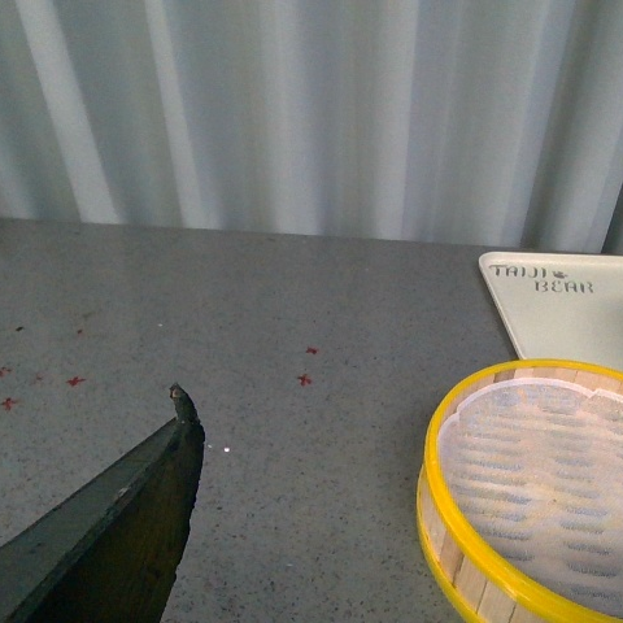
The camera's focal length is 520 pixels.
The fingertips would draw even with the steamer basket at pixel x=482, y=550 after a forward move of 3.8 inches.
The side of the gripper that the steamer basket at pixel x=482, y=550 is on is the right.
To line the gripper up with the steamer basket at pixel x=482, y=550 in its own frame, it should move 2.0 inches to the right and 6.7 inches down.
